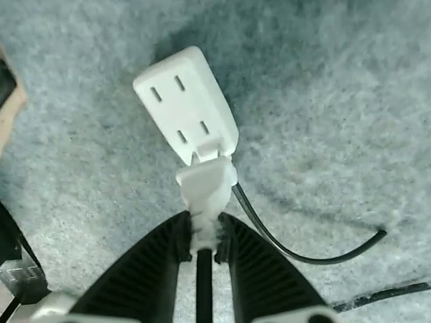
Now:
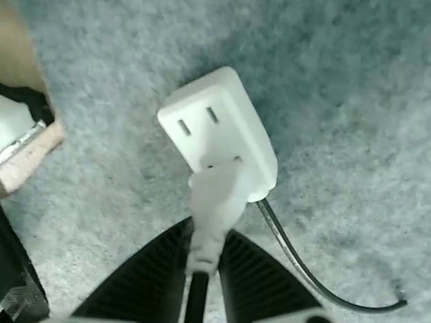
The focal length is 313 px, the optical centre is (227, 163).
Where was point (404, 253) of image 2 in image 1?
[361, 170]
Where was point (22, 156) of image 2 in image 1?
out of view
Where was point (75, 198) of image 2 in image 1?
[48, 160]
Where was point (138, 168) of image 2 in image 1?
[96, 118]
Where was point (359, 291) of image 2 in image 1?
[331, 219]
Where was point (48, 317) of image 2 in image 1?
[48, 293]
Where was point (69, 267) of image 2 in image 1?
[57, 235]
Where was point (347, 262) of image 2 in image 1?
[310, 188]
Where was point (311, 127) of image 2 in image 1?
[239, 49]
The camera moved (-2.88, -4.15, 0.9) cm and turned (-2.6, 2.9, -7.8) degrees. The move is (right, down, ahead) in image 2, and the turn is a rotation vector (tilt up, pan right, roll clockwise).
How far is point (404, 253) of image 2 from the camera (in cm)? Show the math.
Same point in image 1: (361, 170)
Lens distortion: small
Corrected for the turn = (361, 170) rotated by (2.6, -2.9, 7.8) degrees = (341, 173)
Shift in y = 173 − 253 = -80 px
Pixels from centre = 173 − 163 = 10 px
Depth = (focal length × move down − pixels from centre × move ahead) ÷ shift = (313 × (-4.15) − 10 × 0.9) ÷ (-80) = (-1298.95 − 9) ÷ (-80) = -1307.95 ÷ (-80) = 16.3 cm
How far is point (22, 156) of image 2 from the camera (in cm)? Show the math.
Same point in image 1: out of view, so can't triangulate
Depth by eye ≈ 15.0 cm
